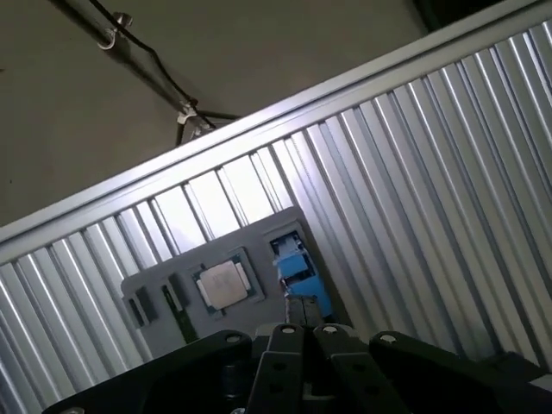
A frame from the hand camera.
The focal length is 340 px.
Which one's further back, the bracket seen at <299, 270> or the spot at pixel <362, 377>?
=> bracket seen at <299, 270>
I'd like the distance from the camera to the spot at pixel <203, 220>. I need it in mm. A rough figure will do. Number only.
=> 361
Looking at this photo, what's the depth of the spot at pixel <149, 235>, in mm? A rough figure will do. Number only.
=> 361
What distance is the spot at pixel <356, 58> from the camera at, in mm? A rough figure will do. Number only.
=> 1110
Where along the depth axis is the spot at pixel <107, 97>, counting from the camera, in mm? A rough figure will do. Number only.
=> 1094
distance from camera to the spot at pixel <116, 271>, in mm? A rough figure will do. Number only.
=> 361
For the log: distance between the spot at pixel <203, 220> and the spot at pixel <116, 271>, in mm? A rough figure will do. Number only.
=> 108
